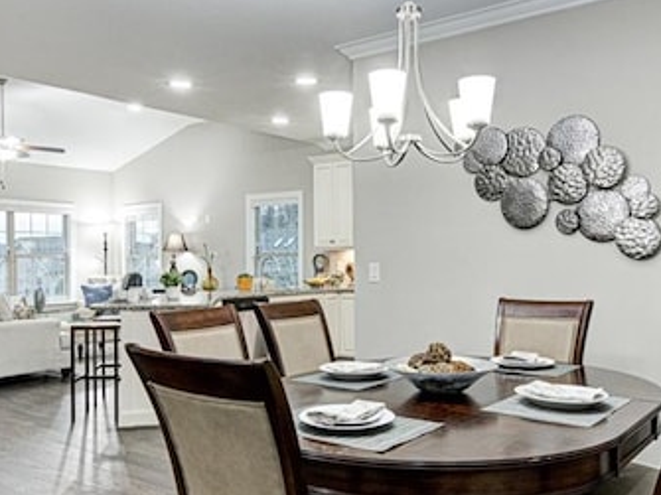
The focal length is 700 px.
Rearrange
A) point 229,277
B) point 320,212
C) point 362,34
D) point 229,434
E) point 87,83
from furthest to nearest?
1. point 229,277
2. point 320,212
3. point 87,83
4. point 362,34
5. point 229,434

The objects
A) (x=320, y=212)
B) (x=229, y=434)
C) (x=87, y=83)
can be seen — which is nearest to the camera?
(x=229, y=434)

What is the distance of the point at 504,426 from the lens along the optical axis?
1803 millimetres

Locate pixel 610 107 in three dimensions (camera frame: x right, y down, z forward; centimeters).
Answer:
(141, -71, 354)

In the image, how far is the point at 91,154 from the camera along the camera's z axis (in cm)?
1005

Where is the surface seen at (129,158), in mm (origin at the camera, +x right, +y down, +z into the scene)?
(-3021, -1329, 10474)

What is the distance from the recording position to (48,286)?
401 inches

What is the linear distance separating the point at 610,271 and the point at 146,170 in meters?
8.07

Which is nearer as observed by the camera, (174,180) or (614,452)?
(614,452)

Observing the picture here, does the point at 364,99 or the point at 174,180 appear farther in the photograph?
the point at 174,180

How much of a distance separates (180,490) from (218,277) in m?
7.69

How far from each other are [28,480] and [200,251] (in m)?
5.90

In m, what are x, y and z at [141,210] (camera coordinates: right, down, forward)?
(-2.81, -0.55, 10.34)

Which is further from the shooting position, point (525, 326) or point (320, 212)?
point (320, 212)

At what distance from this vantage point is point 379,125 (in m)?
2.47

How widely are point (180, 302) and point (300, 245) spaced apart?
3.19 m

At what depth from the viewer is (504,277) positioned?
3.87 meters

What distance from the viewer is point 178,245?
942 cm

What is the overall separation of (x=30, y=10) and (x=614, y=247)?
131 inches

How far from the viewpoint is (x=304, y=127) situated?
711cm

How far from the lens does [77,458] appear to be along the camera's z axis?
4083 millimetres

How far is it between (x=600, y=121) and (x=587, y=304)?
1.10m

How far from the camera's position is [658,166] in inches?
133
